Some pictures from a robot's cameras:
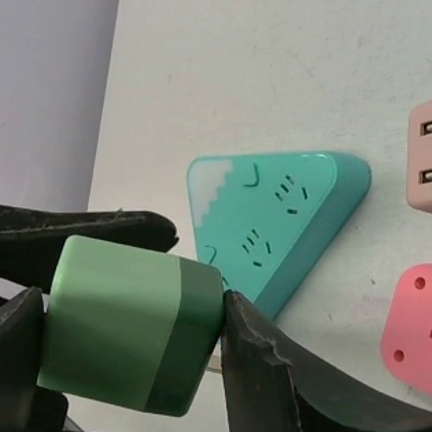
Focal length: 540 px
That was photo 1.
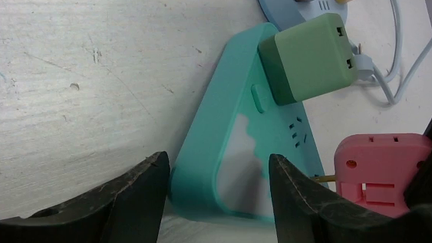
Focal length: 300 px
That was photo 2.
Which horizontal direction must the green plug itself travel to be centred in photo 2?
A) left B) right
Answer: A
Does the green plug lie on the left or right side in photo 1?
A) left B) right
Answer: A
